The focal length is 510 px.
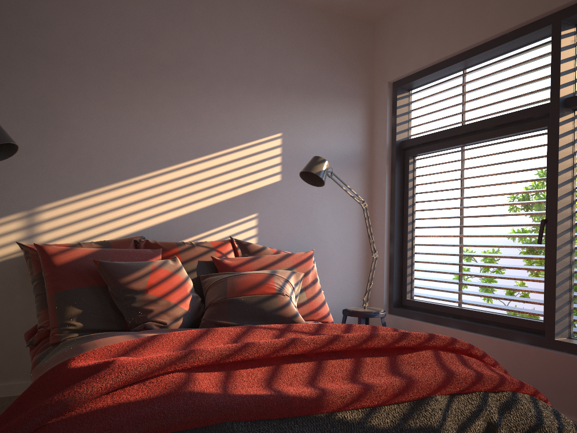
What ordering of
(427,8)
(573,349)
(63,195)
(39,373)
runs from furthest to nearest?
1. (427,8)
2. (63,195)
3. (573,349)
4. (39,373)

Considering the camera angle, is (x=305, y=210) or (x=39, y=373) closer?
(x=39, y=373)

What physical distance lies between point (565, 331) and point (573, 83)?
4.72 ft

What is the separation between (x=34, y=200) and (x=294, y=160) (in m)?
1.92

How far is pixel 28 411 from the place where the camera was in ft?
4.85

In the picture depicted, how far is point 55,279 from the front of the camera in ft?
9.02

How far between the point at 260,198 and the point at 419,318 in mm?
1537

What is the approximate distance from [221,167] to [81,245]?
3.88 feet

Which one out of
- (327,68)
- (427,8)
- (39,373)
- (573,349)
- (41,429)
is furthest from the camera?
(327,68)

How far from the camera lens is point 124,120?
3569 millimetres

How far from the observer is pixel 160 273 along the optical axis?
9.61 ft

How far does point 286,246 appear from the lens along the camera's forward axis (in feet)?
13.4

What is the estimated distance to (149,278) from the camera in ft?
9.30

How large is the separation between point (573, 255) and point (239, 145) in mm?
2370

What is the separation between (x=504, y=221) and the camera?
3.41 meters

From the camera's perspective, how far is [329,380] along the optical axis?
1821mm

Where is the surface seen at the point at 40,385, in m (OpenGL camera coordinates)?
(-0.90, -0.61, -1.83)

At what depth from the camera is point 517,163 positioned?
3351mm

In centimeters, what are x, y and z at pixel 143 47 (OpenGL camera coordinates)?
(-101, 118, -365)

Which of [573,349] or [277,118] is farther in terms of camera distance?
[277,118]

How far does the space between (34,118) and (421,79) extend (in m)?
2.81

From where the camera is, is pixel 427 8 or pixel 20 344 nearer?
pixel 20 344

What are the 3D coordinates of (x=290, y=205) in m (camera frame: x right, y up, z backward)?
(0.01, 0.08, -4.11)
